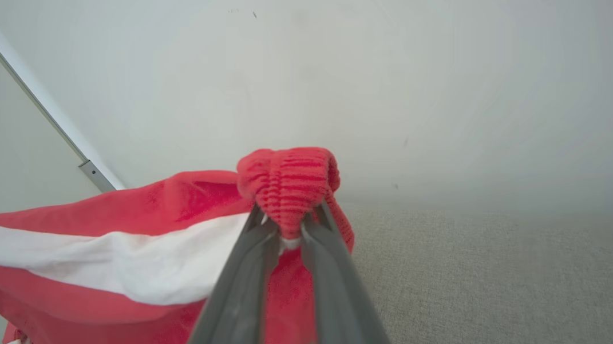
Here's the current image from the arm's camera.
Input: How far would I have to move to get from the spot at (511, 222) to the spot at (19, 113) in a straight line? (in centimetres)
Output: About 105.7 cm apart.
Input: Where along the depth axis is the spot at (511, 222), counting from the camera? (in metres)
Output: About 0.276 m.
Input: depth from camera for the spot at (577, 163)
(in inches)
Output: I'd say 13.3 in.
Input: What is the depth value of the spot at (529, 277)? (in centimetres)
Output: It's 22.5 cm away.
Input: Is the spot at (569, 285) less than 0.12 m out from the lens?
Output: nope
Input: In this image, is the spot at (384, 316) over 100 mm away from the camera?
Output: yep
